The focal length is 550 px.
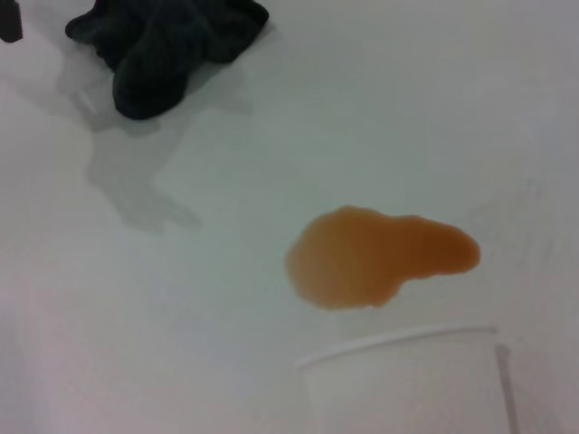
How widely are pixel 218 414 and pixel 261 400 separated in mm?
18

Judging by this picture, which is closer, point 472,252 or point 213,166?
point 472,252

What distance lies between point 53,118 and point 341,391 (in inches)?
8.31

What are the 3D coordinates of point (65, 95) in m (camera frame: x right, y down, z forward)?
(-0.128, -0.069, 0.309)

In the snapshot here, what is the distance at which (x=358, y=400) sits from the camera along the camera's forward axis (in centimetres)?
21.6

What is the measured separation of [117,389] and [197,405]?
0.036m

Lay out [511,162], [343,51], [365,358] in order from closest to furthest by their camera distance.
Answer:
1. [365,358]
2. [511,162]
3. [343,51]

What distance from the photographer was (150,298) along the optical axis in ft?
0.813

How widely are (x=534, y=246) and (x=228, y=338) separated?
138mm

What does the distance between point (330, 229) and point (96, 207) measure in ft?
0.384

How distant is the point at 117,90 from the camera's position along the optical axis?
0.288 m

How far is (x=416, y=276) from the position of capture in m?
0.239

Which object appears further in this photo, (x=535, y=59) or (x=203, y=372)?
(x=535, y=59)

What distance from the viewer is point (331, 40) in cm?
30.5

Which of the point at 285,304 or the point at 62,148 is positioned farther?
the point at 62,148

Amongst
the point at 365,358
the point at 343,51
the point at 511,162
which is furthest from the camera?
the point at 343,51

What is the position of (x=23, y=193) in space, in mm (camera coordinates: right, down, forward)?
(-138, -13, 282)

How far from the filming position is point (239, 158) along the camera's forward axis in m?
0.277

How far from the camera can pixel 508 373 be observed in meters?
0.217

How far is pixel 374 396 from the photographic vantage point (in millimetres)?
215

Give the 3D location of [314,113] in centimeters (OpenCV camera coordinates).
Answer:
(1.0, -5.5, 28.5)

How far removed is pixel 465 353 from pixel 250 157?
5.36 inches

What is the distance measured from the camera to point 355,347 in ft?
0.745
